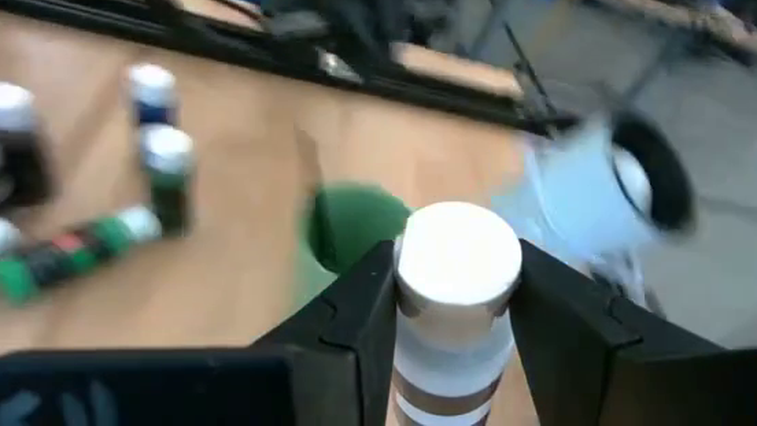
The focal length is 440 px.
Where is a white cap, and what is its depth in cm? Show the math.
Pixel: (151, 78)
Edges: (152, 65), (152, 104)
Span in pixels = 104 − 65 = 39 px
Actual span ≈ 3.4 cm
Distance = focal length × actual span ÷ span in pixels = 440 × 3.4 ÷ 39 = 38.4 cm
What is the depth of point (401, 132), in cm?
58.8
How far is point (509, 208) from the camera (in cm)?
40.0
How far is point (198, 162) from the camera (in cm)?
44.0
